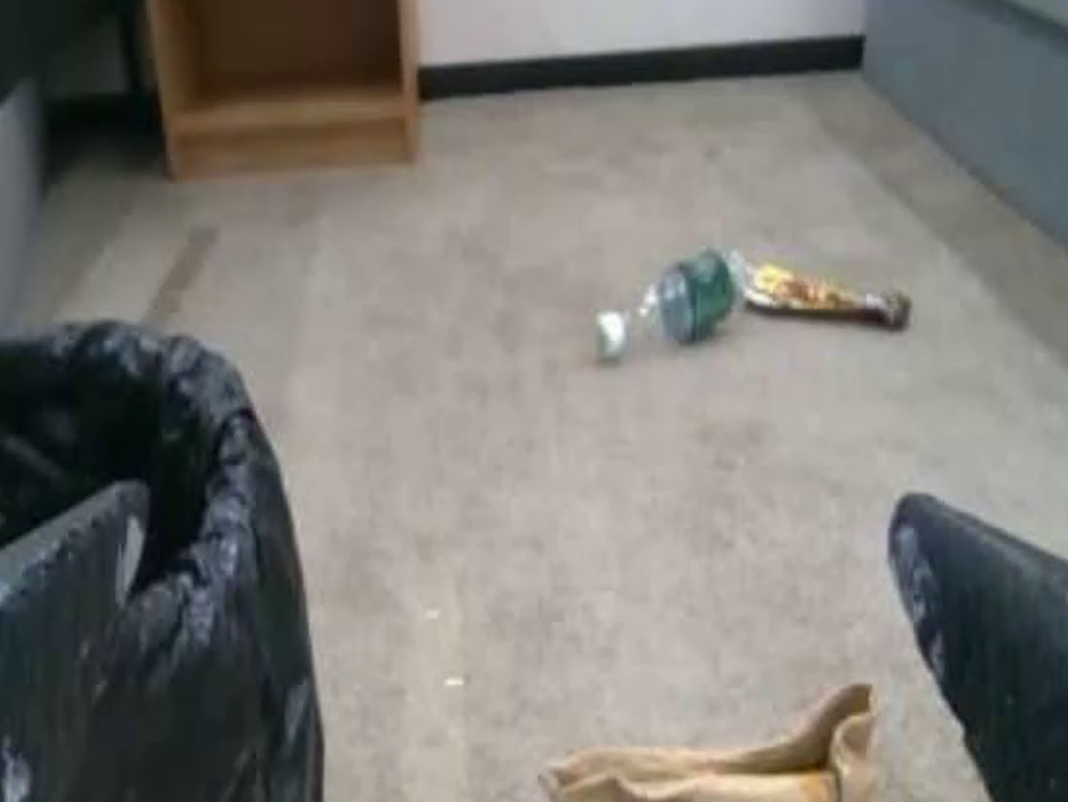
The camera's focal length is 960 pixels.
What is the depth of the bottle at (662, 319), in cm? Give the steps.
Actual size ≈ 16.2 cm
Endpoints: (602, 360), (740, 267)
Size in the image = √((740 - 602)² + (360 - 267)²) = 166 px
Distance from the camera = focal length × actual size / size in the image = 960 × 16.2 / 166 = 93.7 cm
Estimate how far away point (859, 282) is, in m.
1.09
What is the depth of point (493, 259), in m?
1.21
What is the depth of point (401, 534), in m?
0.79
